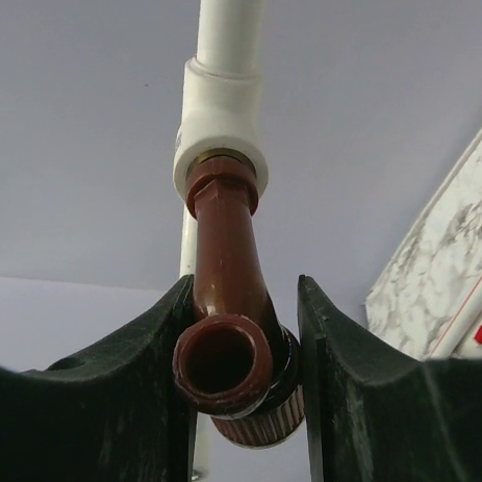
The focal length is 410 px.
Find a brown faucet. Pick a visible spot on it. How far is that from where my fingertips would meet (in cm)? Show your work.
Where the fingertips would meet: at (251, 288), depth ≈ 14.9 cm
Brown faucet: at (237, 372), depth ≈ 9.9 cm
Ahead = object depth - fingertip depth = 9.9 - 14.9 = -5.0 cm
Right of the fingertips ≈ -0.1 cm
Down from the fingertips ≈ 1.4 cm
Total distance = √(ahead² + right² + down²) = √((-5.0)² + (-0.1)² + 1.4²) = 5.2 cm
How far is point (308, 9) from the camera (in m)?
0.489
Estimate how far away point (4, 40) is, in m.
0.495
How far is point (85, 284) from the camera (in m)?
0.952
